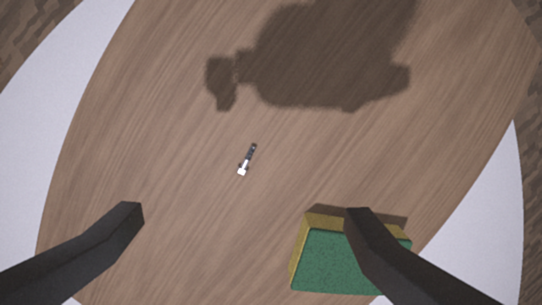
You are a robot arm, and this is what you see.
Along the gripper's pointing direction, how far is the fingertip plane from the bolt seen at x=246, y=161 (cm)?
Estimated 11 centimetres.
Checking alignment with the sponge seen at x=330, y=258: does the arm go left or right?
Right, I think.
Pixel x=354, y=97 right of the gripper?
Yes
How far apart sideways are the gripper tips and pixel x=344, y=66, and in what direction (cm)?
7 centimetres to the right, roughly.
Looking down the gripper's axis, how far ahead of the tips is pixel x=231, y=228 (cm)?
11 centimetres in the pointing direction.
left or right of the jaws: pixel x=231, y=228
The answer is left.
